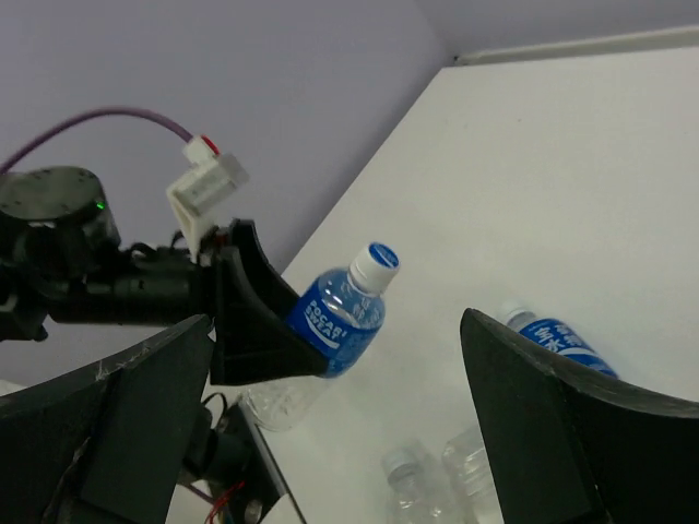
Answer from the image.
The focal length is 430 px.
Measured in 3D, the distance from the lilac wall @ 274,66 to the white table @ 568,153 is 20 in.
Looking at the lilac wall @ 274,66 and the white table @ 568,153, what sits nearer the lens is the white table.
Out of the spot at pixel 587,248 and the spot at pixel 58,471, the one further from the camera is the spot at pixel 587,248.
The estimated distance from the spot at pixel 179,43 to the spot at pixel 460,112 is 18 in.
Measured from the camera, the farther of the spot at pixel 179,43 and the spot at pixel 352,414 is the spot at pixel 179,43.
